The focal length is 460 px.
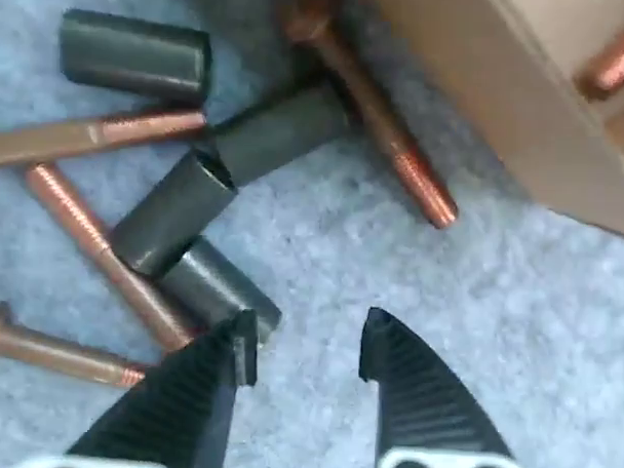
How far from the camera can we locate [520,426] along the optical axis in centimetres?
17.0

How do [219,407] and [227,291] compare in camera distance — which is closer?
[219,407]

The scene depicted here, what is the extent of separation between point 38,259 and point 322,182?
0.09 meters

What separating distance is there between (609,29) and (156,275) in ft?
0.48

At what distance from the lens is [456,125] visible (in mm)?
137

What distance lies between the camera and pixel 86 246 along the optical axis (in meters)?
0.13

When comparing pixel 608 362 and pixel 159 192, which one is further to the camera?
pixel 608 362

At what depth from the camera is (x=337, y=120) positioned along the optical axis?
0.12 metres

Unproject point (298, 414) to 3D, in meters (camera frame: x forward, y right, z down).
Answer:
(0.159, -0.005, 0.060)

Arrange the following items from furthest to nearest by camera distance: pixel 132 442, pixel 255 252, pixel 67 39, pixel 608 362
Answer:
pixel 608 362, pixel 255 252, pixel 67 39, pixel 132 442

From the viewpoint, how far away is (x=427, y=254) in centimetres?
14.7

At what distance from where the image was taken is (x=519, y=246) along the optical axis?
0.15 m

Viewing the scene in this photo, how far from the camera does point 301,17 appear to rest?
0.368 feet

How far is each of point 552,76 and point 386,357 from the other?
0.06 m

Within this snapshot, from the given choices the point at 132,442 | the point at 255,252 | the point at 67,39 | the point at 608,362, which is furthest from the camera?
the point at 608,362

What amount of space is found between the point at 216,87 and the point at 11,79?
53 millimetres

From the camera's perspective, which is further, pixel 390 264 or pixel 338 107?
pixel 390 264

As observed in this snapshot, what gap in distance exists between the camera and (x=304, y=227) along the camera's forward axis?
140 mm

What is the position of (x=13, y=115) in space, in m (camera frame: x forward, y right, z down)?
(0.124, -0.080, -0.032)

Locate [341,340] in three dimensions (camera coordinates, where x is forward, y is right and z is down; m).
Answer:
(0.152, 0.009, 0.034)

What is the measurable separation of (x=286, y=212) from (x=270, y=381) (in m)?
0.06

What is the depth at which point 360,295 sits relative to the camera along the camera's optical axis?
149 millimetres

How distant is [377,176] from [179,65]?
6.2 cm
